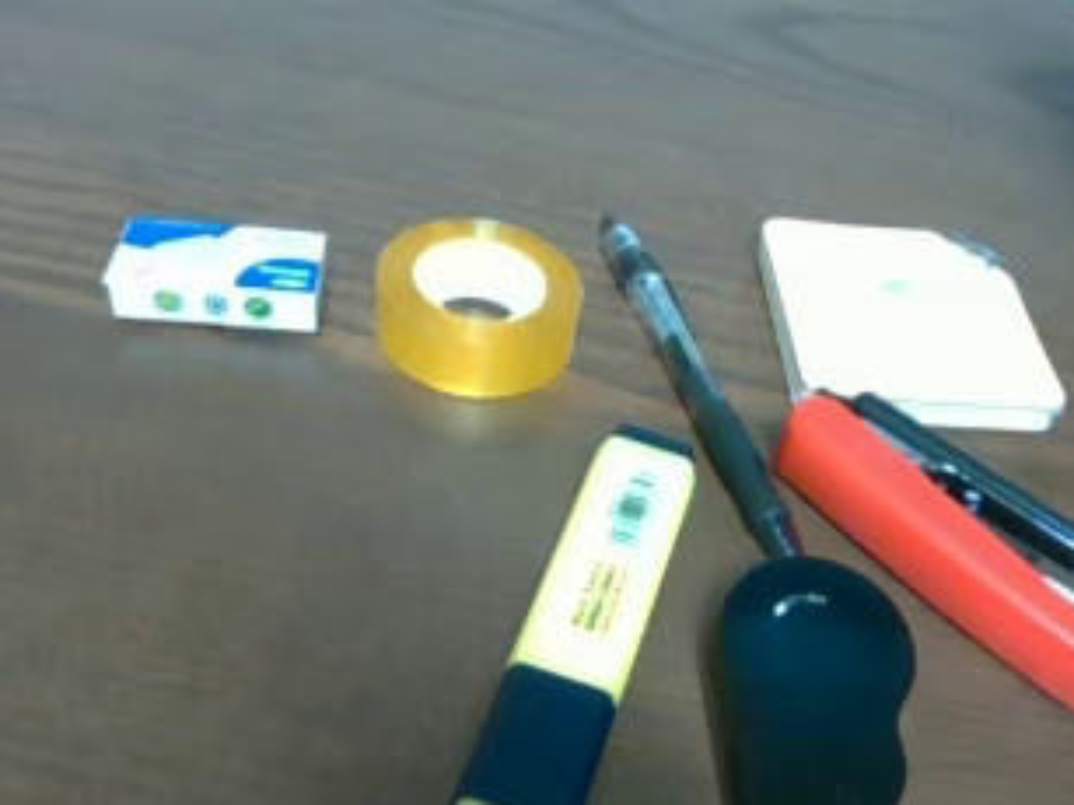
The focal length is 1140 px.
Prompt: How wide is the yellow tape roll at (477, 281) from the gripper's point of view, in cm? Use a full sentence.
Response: The span of the yellow tape roll at (477, 281) from edge to edge is 5.2 cm.

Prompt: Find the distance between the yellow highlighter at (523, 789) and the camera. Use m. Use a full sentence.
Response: Looking through the camera, the yellow highlighter at (523, 789) is about 0.216 m away.

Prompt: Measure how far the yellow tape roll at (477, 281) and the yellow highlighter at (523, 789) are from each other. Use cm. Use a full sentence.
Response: distance from the yellow tape roll at (477, 281) to the yellow highlighter at (523, 789) is roughly 15.5 cm

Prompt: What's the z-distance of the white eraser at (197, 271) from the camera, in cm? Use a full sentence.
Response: From where the picture was taken, the white eraser at (197, 271) is about 29.3 cm away.

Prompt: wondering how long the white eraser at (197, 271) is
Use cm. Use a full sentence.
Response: Taking its longest dimension, the white eraser at (197, 271) measures about 5.3 cm.

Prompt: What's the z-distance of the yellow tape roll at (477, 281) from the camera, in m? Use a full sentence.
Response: From the lens, the yellow tape roll at (477, 281) is about 0.311 m away.

